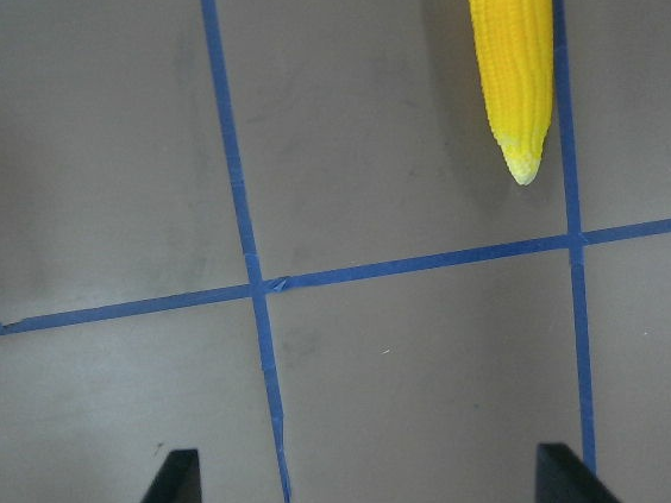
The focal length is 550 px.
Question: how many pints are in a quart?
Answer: there are 2 pints in a quart.

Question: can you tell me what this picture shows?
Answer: a yellow, bumpy object that looks like a toy ear of corn lies near the top right of a flat grey surface marked with blue lines, with dark gripper tips at the bottom corners.

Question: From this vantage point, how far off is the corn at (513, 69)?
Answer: It's about 35.4 centimeters away.

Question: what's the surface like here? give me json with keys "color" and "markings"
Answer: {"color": "grey", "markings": "blue grid lines"}

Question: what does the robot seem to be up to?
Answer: probably reaching to pick something up

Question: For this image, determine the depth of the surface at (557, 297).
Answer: Somewhere near 41.9 centimeters.

